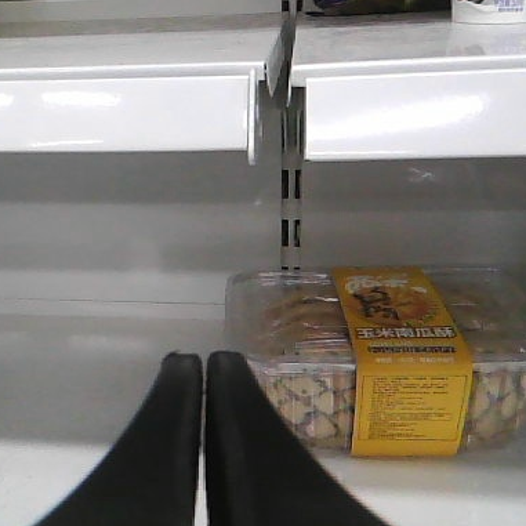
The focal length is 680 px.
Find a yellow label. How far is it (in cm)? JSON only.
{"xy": [410, 347], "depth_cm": 44.7}
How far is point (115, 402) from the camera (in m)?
0.569
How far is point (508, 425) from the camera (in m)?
0.473
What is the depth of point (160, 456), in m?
0.083
